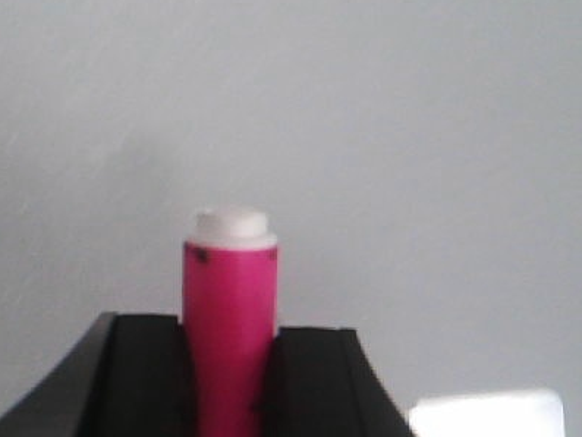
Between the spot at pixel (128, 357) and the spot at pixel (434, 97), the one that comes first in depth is the spot at pixel (128, 357).
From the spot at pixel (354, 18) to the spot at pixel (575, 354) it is 88 mm.
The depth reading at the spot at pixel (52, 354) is 147 mm.
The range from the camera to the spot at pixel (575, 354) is 166 mm.
